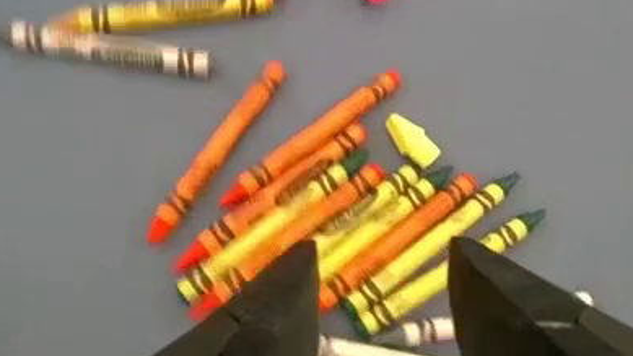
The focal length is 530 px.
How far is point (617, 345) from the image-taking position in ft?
0.20

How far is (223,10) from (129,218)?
95 millimetres

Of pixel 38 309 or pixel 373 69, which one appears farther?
pixel 373 69

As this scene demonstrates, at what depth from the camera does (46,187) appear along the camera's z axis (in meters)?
0.20

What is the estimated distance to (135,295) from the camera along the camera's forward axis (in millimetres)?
197

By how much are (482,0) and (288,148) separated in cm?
11.9

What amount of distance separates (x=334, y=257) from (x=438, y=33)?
114 mm

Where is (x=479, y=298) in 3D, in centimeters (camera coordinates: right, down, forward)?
(2.7, 2.0, 8.6)

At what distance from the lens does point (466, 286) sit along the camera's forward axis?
0.09 m

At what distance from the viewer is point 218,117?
0.22 meters

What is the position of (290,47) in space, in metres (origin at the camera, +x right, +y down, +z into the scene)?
(-0.011, -0.056, 0.230)

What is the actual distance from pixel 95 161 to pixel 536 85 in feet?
0.63

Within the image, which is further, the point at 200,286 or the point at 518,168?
the point at 518,168

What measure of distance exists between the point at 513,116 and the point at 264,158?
0.364ft

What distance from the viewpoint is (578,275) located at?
0.21m

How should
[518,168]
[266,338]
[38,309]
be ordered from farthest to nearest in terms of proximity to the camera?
[518,168] → [38,309] → [266,338]

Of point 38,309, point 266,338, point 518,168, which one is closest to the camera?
point 266,338

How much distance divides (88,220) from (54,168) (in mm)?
25

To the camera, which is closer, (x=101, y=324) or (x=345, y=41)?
(x=101, y=324)

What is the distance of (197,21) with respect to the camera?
229 mm

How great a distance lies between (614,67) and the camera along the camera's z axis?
24.4 cm

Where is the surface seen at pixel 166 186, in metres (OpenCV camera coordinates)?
(-0.058, 0.003, 0.209)

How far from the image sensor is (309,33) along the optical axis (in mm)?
233
